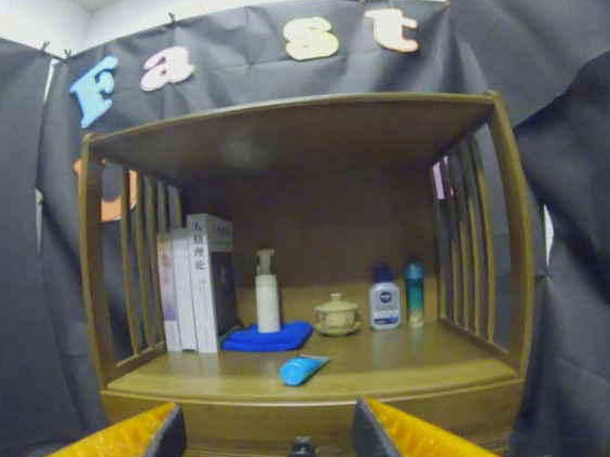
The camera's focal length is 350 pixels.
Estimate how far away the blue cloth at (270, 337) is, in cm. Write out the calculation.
True span ≈ 15.4 cm
Edges: (222, 342), (310, 334)
Span in pixels = √((310 − 222)² + (342 − 334)²) = 88 px
Distance from the camera = focal length × true span / span in pixels = 350 × 15.4 / 88 = 61.2 cm
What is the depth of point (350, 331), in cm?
61.3
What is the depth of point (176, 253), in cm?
57.4
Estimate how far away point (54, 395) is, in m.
1.051
